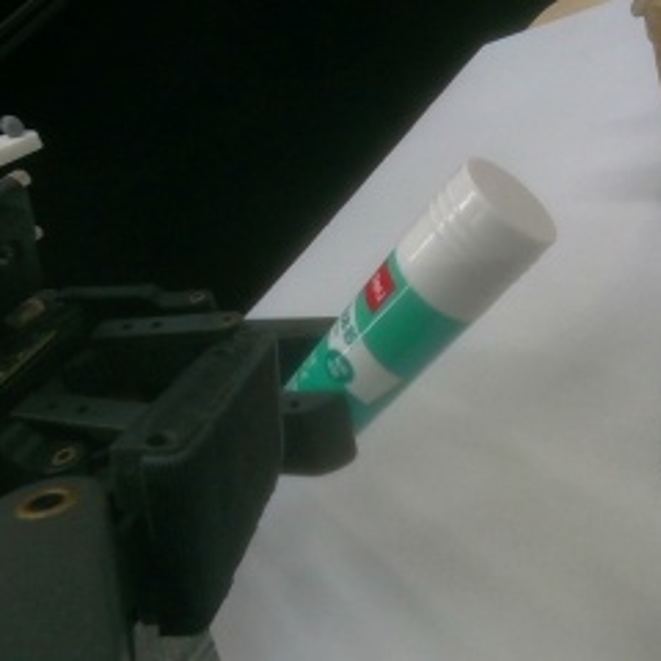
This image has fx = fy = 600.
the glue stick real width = 1.0 inches
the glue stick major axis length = 2.5 inches
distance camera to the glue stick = 4.8 inches
